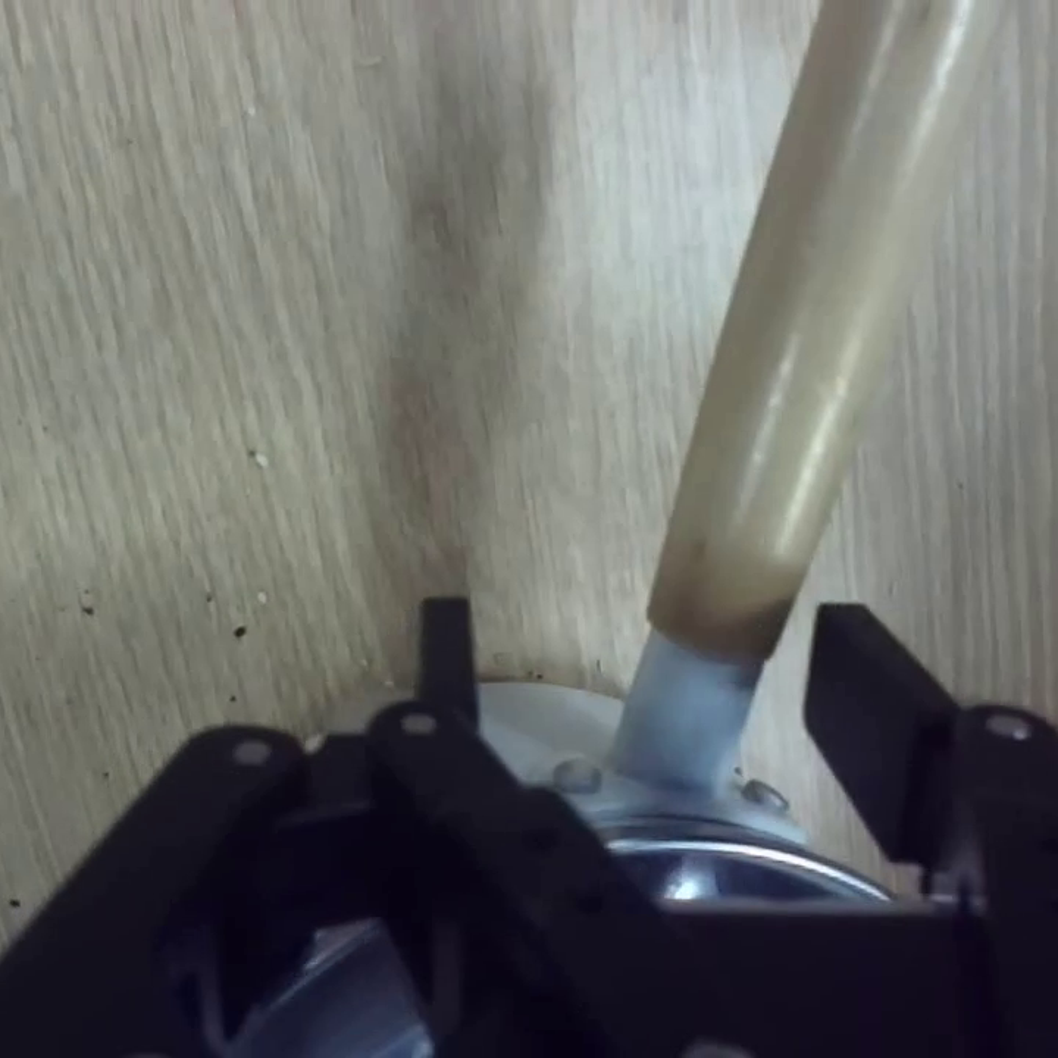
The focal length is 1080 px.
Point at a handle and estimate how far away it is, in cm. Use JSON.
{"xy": [892, 56], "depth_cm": 14.5}
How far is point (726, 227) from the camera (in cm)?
24.0
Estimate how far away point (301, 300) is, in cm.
22.2
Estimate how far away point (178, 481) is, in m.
0.224
